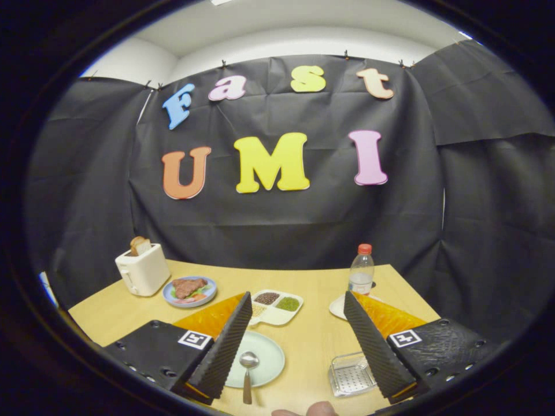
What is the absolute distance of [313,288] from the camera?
557 millimetres

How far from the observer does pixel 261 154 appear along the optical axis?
0.844 m

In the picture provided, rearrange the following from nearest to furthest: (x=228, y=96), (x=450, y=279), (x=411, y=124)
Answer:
(x=450, y=279) < (x=411, y=124) < (x=228, y=96)

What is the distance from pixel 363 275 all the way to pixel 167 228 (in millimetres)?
979

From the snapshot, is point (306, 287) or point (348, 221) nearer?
point (306, 287)

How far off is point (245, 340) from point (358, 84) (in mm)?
1333

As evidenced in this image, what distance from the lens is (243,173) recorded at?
0.855 m

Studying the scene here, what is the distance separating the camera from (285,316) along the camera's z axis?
0.409 metres

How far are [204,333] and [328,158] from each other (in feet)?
2.800

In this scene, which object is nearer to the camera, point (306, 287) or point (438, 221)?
point (306, 287)

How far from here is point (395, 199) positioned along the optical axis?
2.468 ft

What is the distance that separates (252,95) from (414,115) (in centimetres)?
88.7

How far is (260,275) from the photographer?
68.0 cm

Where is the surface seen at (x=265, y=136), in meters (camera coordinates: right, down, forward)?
(-0.069, -0.395, 0.836)

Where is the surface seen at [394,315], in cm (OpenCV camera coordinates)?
(7.1, 8.0, 8.1)

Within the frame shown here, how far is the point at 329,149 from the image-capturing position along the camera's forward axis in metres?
0.804

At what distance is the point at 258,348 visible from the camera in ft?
0.945

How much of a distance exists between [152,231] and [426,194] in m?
1.491

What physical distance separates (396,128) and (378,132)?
11.2cm

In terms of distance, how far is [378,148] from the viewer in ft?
2.476

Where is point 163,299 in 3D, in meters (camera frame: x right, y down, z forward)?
(-0.407, 0.345, 0.468)

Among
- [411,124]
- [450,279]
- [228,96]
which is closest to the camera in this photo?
[450,279]

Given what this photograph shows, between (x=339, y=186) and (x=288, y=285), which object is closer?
(x=288, y=285)
